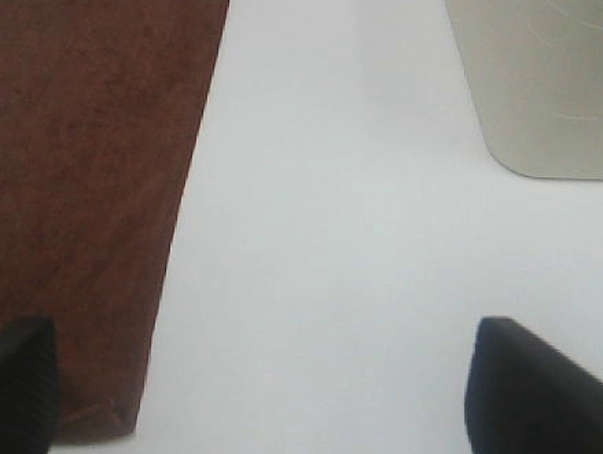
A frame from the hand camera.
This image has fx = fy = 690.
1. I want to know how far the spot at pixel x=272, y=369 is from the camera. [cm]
Around 37.3cm
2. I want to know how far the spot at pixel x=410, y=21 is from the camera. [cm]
Around 57.1cm
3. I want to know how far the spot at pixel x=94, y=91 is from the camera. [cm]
Around 48.9cm
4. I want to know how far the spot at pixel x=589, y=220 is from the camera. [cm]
Around 45.2cm
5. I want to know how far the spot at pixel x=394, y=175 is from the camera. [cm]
Around 46.4cm
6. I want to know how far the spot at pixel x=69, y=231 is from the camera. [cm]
Around 41.3cm
